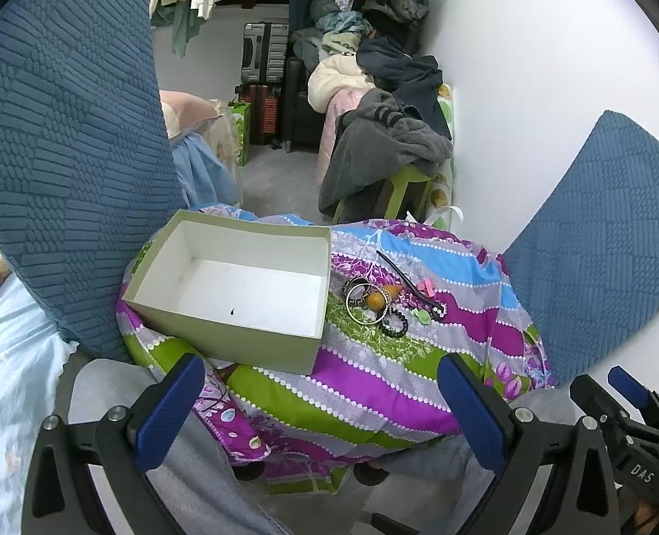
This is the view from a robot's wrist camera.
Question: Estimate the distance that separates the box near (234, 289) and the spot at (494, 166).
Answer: about 80.9 cm

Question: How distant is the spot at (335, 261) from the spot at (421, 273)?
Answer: about 16.4 cm

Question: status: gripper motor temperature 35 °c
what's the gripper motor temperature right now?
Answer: the gripper motor is at 35 °c.

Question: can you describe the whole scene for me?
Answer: it's a messy room with a bright purple, green and blue cloth in the foreground holding an open box and a few small accessories. black grippers with blue pads reach in from the bottom, and quilted blue fabric shows on both sides. further back there's a heap of clothes and some suitcases.

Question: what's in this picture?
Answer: an open green box with a white inside sits next to a small pile of bracelets and hair accessories on a colorful striped cloth, with robot grippers in front and a cluttered room behind.

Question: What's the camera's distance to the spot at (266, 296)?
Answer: about 42.6 cm

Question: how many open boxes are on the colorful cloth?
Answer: just one

